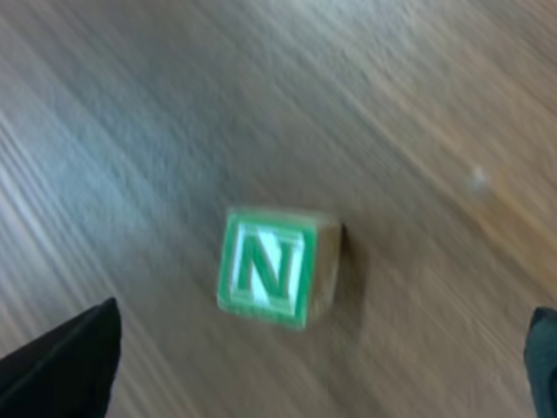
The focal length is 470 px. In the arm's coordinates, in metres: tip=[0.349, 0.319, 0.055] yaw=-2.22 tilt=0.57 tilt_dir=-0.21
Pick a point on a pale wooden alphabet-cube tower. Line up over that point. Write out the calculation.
Pale wooden alphabet-cube tower: pixel (281, 244)
Going straight down, the gripper lands at: (374, 276)
Gap right in the picture ≈ -0.021 m
Gap up in the picture ≈ 0.013 m
Picture right, in the arm's axes = (cos(yaw), sin(yaw)) = (cos(-2.22), sin(-2.22)) = (-0.605, -0.797)
Picture up, in the arm's axes = (-sin(yaw), cos(yaw)) = (0.797, -0.605)
Move = gap right * picture right + gap up * picture up = -0.021 * (-0.605, -0.797) + 0.013 * (0.797, -0.605) = (0.023, 0.009) m
Target = tip + move = (0.349, 0.319) + (0.023, 0.009) = (0.372, 0.328) m
Distance to move = sqrt(0.023^2 + 0.009^2) = 0.025 m
Lined up already (within 0.02 m)? 0.025 >= 0.02, so no
